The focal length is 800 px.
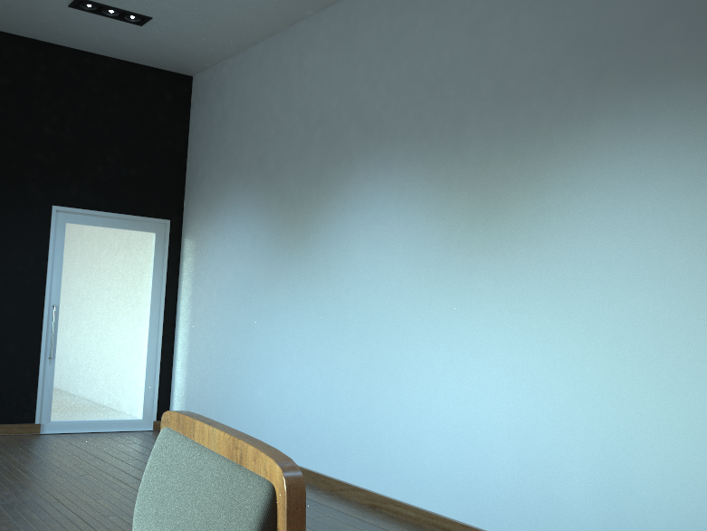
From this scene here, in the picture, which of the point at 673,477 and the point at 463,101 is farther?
the point at 463,101

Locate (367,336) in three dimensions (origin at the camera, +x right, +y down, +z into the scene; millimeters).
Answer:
(100, 497, 5610)

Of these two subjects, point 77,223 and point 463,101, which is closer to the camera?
point 463,101

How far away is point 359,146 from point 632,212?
240cm

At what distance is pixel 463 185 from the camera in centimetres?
496

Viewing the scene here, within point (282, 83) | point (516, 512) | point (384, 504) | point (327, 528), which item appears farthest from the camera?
point (282, 83)

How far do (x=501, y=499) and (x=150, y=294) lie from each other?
477 cm

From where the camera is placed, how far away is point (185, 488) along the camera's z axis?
852mm

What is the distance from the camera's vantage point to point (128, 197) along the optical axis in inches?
315

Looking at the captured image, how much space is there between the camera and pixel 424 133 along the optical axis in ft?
17.4

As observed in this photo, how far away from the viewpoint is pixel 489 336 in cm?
468

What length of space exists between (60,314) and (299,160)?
115 inches

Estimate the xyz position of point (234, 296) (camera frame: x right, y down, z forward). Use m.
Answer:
(-1.08, 0.28, 7.27)

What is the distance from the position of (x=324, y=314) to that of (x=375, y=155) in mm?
1264

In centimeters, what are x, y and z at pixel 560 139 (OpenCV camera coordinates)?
(112, -68, 438)

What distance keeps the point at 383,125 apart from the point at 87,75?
143 inches

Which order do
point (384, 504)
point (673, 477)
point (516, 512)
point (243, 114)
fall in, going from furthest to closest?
point (243, 114) → point (384, 504) → point (516, 512) → point (673, 477)

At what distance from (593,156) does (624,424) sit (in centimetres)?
136

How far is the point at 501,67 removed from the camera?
4.79 meters

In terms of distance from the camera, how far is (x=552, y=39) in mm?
4486

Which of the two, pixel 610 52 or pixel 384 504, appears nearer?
pixel 610 52

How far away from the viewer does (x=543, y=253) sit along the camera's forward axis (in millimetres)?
4407

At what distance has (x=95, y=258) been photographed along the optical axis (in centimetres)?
782
